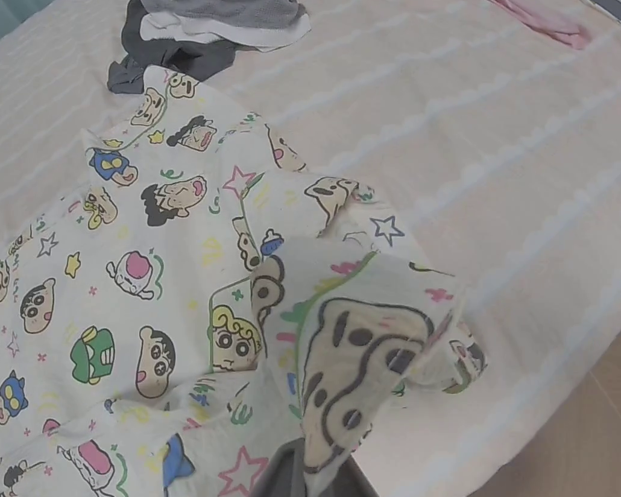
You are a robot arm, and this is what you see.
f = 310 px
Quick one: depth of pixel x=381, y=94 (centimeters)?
30.1
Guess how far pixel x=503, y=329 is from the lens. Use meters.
0.201
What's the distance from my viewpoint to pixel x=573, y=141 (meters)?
0.270
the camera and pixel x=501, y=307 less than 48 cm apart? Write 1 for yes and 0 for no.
1
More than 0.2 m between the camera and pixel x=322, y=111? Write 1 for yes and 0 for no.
1
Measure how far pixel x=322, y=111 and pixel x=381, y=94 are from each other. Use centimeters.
6.5
